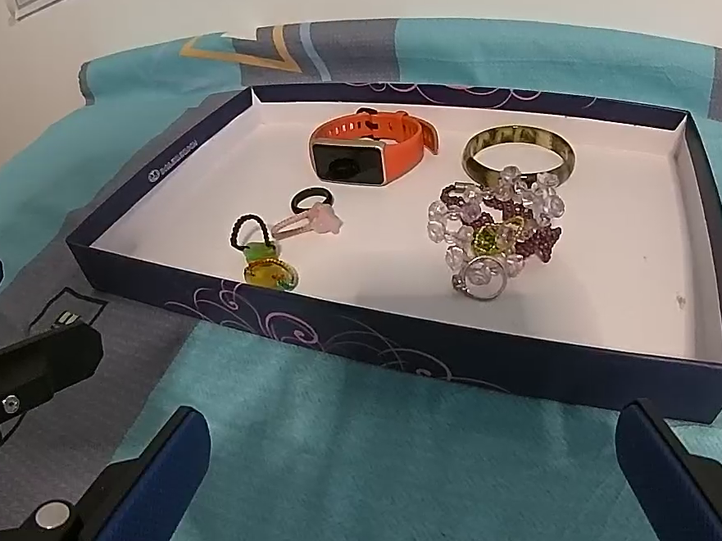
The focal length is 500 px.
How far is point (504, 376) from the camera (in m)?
0.162
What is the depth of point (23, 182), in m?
0.360
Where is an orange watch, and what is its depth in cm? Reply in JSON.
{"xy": [368, 145], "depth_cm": 25.6}
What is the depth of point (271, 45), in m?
0.424
